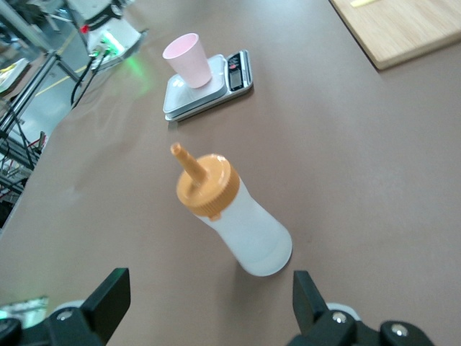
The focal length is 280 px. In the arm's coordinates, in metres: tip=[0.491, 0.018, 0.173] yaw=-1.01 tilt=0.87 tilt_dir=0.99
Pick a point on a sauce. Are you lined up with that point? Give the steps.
Sauce: at (234, 216)
Where the gripper would land if it went straight down: (294, 320)
Error right in the image ≈ -0.008 m
Error up in the image ≈ 0.063 m
Image right, in the arm's axes = (cos(yaw), sin(yaw)) = (cos(-1.01), sin(-1.01)) = (0.532, -0.847)
Image up, in the arm's axes = (-sin(yaw), cos(yaw)) = (0.847, 0.532)
Move = error right · image right + error up · image up = -0.008 · (0.532, -0.847) + 0.063 · (0.847, 0.532) = (0.049, 0.040) m
New position = tip + move = (0.491, 0.018) + (0.049, 0.040) = (0.540, 0.058) m
Length of the move = √(0.049² + 0.040²) = 0.063 m
Lined up (within 0.02 m)? 0.063 ≥ 0.02, so no
